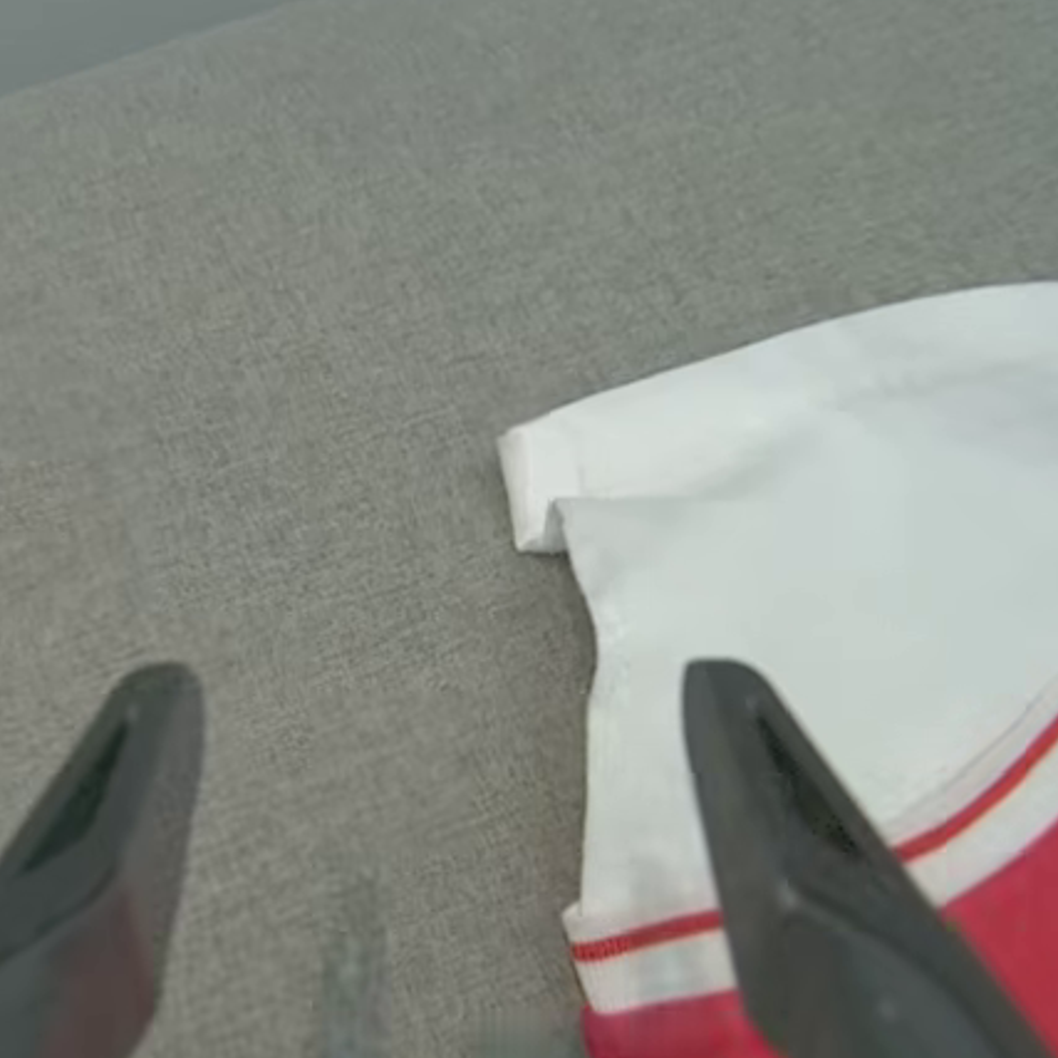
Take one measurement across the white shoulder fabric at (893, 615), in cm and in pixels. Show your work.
Real size ~ 8.8 cm
Endpoints: (800, 329), (947, 782)
Apparent size = sqrt((947 - 800)**2 + (782 - 329)**2) = 476 px
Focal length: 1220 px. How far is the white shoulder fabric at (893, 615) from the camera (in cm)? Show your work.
Depth = focal length * real size / apparent size = 1220 * 8.8 / 476 = 22.6 cm
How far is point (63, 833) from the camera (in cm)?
8.6
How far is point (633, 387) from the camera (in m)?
0.24
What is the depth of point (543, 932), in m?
0.20
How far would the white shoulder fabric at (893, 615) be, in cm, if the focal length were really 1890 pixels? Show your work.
Depth = focal length * real size / apparent size = 1890 * 8.8 / 476 = 34.9 cm
